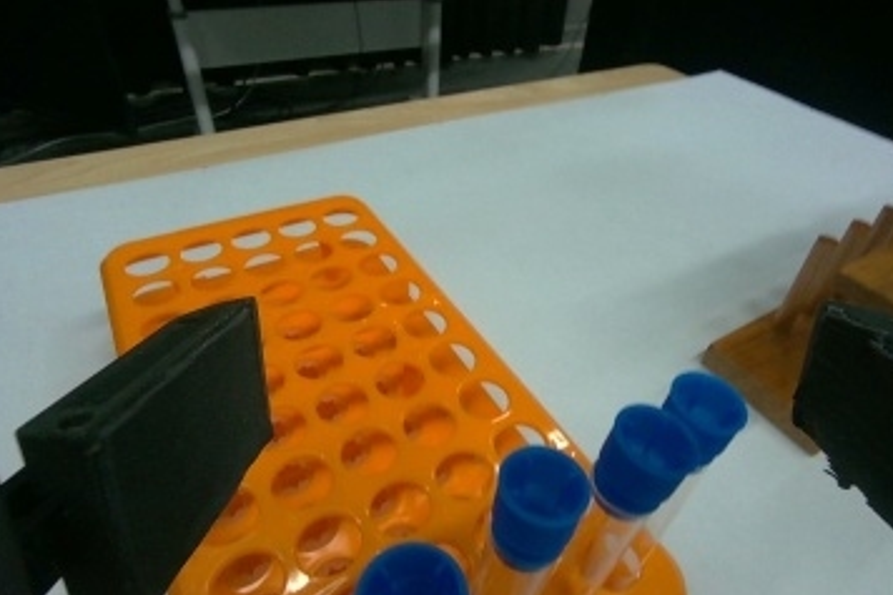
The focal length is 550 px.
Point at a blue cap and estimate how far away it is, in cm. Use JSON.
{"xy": [543, 483], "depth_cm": 9.5}
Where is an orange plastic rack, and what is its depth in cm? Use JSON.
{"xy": [402, 405], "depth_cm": 19.2}
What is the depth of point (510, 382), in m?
0.204
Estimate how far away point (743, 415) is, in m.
0.114
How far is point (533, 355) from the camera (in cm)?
28.5
